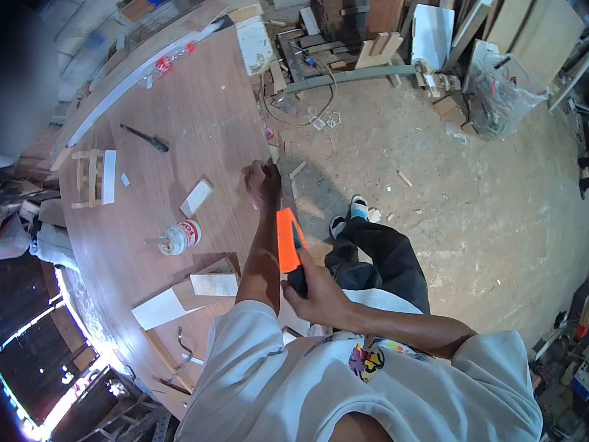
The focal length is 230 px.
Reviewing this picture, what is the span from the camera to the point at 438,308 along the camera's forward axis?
1.396 metres

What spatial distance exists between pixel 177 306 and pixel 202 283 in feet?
0.585

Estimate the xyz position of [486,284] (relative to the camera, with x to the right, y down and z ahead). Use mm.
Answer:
(1561, 518, 1307)

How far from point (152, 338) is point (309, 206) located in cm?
111.0

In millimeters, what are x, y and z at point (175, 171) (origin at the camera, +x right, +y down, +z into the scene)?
(-370, -153, 625)

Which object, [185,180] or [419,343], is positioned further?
[185,180]

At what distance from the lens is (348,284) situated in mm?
506

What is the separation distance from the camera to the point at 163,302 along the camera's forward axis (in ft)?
2.231

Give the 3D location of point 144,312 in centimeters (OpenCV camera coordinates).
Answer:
(-62.5, 36.4, 72.4)

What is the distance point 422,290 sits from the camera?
1.820 feet

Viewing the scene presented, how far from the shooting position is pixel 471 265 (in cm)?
129.2

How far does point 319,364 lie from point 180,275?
605 mm

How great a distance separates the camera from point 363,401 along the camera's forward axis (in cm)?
16.6

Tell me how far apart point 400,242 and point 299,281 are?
0.581 metres

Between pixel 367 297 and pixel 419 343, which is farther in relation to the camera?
pixel 367 297

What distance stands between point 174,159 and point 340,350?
67.0 cm

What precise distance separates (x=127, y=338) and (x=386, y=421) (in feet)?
4.020

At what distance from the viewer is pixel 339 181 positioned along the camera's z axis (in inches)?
51.75

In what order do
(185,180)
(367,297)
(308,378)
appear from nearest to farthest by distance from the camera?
(308,378), (367,297), (185,180)

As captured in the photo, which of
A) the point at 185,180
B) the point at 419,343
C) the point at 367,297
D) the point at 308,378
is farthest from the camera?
the point at 185,180

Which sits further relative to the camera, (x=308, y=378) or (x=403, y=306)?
(x=403, y=306)

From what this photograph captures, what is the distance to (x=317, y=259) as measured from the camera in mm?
1378

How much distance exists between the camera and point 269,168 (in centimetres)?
56.7
